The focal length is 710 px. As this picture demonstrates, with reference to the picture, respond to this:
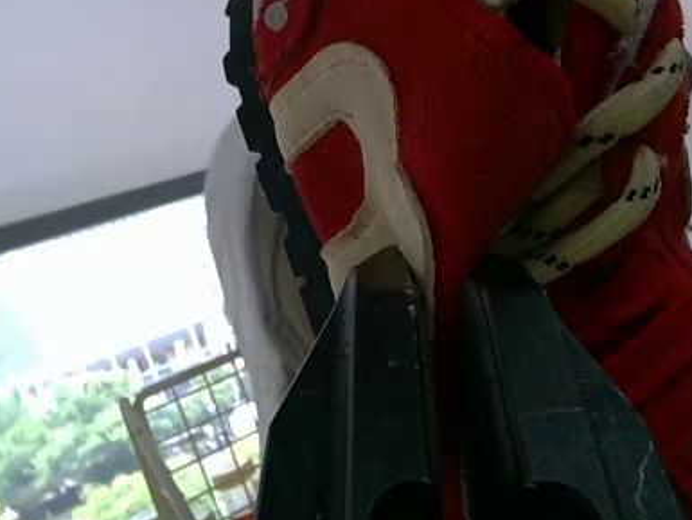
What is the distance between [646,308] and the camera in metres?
0.10

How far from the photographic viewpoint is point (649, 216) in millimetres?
98

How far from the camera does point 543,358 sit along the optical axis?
0.237ft

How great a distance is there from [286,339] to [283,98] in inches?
5.75

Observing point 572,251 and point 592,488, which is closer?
point 592,488

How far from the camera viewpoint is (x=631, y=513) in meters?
0.06

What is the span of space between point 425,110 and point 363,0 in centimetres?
1.9

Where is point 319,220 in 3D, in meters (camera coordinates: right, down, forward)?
(-0.004, -0.006, 0.107)

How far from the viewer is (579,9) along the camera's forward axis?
0.09 metres

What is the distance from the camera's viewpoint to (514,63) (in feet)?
0.26

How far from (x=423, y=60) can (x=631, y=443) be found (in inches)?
1.86

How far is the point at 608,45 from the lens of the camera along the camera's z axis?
9.1 centimetres

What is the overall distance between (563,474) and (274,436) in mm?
26

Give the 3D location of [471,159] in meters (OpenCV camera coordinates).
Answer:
(0.015, -0.012, 0.082)

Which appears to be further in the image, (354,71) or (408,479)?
(354,71)

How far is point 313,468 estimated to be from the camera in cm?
6.6

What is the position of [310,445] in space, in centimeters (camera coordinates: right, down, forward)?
(-0.3, 1.7, 6.7)

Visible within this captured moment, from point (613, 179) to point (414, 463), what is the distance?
0.05 metres

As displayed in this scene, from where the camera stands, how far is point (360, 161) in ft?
0.30
